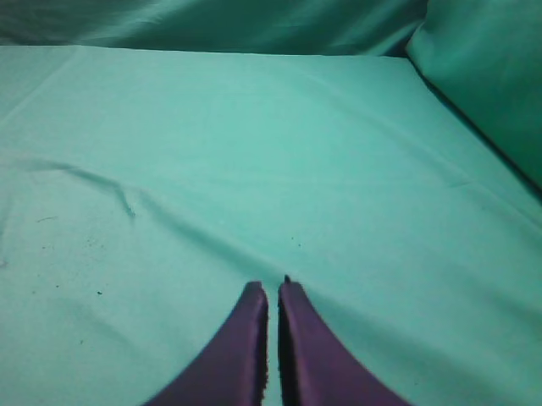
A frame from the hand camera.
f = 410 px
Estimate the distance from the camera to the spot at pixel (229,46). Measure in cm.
~59.5cm
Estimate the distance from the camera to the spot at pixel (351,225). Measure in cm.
~31.8cm
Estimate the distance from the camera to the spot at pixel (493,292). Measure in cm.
~26.5cm
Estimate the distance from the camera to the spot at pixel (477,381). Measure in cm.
~22.1cm
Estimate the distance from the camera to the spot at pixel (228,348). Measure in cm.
~8.0cm
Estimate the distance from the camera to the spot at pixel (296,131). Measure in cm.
~43.3cm
